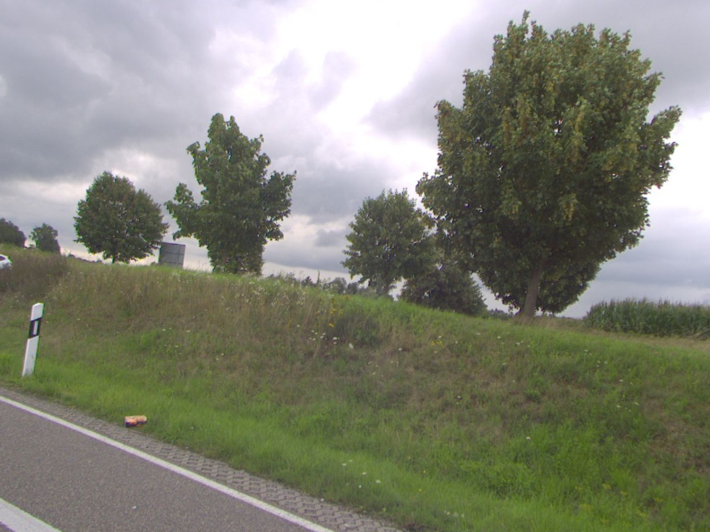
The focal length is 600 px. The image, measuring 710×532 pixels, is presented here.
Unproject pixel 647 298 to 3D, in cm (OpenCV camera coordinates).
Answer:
(1404, 150, 2871)

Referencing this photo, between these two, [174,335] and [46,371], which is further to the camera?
[174,335]

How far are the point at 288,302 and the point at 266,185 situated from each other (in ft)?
39.9

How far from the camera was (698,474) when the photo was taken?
5.56 m

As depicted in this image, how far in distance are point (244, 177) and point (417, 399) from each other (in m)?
14.2

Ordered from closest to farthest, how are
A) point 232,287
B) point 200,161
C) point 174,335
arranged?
1. point 174,335
2. point 232,287
3. point 200,161

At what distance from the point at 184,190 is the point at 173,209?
1256 millimetres

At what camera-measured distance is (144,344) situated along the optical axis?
1094 cm

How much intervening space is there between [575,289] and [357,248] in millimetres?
15632

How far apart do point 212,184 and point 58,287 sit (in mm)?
7782

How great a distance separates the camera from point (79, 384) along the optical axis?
795 cm

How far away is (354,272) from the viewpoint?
4461 cm

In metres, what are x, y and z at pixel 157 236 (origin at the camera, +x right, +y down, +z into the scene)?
(-20.86, -2.89, 63.31)

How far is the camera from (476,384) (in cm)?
779

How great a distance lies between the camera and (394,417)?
7456mm

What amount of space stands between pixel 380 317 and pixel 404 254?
33.2 meters

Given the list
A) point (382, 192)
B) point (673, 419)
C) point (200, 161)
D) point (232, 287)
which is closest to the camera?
point (673, 419)

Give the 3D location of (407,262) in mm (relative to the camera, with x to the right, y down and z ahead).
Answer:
(3727, -236, 42805)

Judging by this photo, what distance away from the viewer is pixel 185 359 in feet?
33.9

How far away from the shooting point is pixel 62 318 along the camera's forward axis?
43.0 feet

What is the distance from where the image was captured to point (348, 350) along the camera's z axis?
30.4 ft

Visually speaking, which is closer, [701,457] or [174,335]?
[701,457]

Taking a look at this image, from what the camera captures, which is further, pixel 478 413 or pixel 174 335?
pixel 174 335
